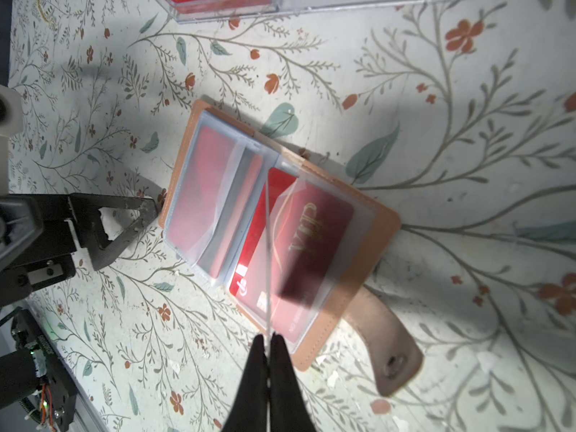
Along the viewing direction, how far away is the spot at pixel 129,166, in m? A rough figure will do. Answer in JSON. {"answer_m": 0.23}
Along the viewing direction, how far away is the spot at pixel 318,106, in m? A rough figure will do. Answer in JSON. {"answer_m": 0.14}
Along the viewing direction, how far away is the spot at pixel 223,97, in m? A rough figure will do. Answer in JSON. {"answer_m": 0.17}
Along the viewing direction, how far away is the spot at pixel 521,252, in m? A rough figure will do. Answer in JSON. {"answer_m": 0.11}
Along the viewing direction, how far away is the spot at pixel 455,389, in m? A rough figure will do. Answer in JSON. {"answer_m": 0.12}
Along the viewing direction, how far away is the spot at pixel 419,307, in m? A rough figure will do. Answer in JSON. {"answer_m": 0.12}
